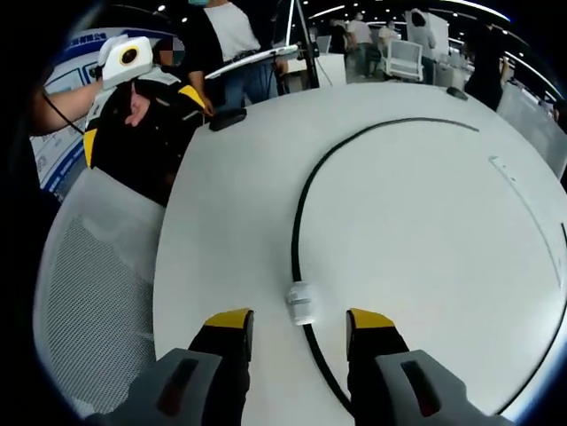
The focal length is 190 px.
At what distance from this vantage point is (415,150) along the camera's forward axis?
22.4 centimetres

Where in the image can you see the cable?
(296, 214)

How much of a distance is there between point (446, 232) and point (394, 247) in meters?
0.067

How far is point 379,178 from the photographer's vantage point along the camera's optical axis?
0.203m

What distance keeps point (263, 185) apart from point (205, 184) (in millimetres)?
105

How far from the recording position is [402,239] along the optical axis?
6.06 inches

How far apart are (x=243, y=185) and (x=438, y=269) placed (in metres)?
0.245

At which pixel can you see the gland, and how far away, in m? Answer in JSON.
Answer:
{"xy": [300, 303], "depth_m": 0.127}

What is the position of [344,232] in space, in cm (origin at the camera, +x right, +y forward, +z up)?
(4.9, 17.2, -1.1)

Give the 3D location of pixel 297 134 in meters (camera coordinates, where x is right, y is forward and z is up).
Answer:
(0.009, 0.295, 0.146)

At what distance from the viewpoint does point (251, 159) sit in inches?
10.85

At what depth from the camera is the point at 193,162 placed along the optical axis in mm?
319

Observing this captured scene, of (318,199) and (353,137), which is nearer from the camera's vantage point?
(318,199)

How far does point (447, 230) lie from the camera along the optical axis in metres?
0.146

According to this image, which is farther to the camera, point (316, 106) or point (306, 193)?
point (316, 106)

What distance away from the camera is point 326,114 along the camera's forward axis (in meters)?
0.328

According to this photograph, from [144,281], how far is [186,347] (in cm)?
14.8

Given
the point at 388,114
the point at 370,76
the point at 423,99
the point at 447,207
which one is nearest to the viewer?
the point at 447,207

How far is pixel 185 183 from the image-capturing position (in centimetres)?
28.2
